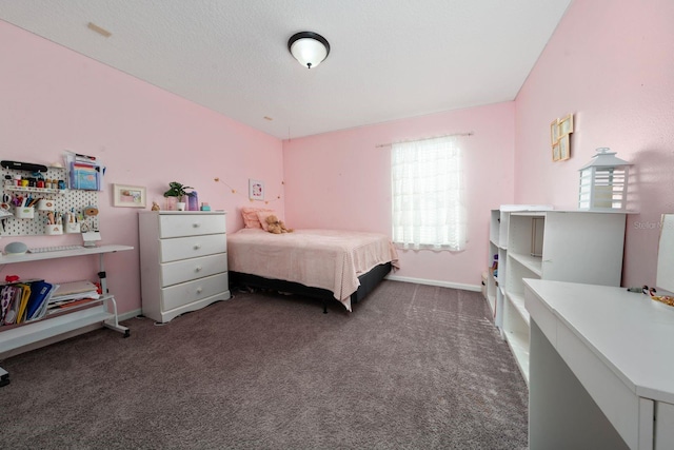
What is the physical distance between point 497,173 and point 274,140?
3.39m

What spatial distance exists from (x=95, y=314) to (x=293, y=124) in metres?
3.07

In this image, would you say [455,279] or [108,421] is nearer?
[108,421]

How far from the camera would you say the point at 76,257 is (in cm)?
200

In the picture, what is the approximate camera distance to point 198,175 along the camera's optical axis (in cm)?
292

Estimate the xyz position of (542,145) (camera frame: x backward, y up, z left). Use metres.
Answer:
(-2.02, 0.67, -1.76)

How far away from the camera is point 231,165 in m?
3.33

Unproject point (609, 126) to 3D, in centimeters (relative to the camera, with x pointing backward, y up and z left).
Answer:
(-121, 50, -139)

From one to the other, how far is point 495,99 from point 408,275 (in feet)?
8.05

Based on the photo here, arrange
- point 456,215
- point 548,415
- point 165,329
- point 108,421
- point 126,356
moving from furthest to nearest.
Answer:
point 456,215 → point 165,329 → point 126,356 → point 108,421 → point 548,415

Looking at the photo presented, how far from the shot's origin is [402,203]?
3.36m

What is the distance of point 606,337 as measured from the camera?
0.56 meters

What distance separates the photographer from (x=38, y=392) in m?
1.35

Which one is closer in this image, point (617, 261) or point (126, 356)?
point (617, 261)

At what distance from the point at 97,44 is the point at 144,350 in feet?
7.98

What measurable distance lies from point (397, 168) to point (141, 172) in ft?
9.94

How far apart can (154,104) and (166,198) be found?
98 cm

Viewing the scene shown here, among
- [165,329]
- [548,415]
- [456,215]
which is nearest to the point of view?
[548,415]

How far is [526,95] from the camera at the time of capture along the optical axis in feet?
7.91

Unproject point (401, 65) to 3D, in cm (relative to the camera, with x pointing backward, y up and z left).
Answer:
(-215, 145, -59)

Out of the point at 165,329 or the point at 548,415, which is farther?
the point at 165,329

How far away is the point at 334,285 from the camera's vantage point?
2.25 meters

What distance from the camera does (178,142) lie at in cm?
270
